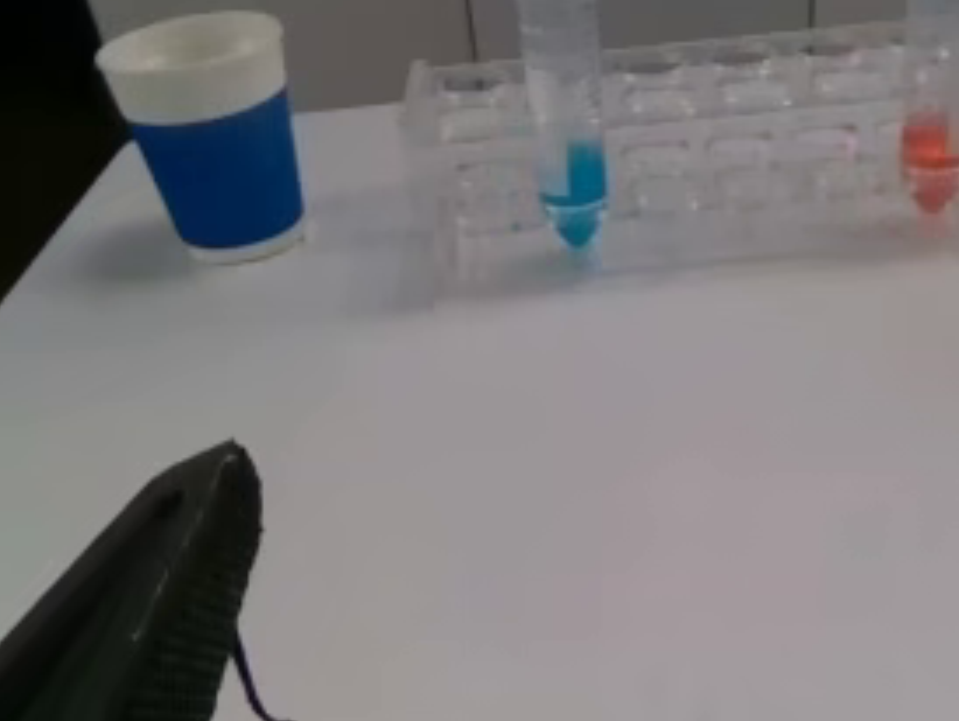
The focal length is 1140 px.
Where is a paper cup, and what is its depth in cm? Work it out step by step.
Position in the image: (194, 71)
Endpoints: (187, 20), (216, 259)
Size in the image = √((216 − 187)² + (259 − 20)²) = 241 px
Physical size ≈ 10.4 cm
Depth = focal length × physical size ÷ size in the image = 1140 × 10.4 ÷ 241 = 49.2 cm
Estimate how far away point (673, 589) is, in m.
0.327
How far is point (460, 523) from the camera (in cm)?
35.8
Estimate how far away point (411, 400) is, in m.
0.413
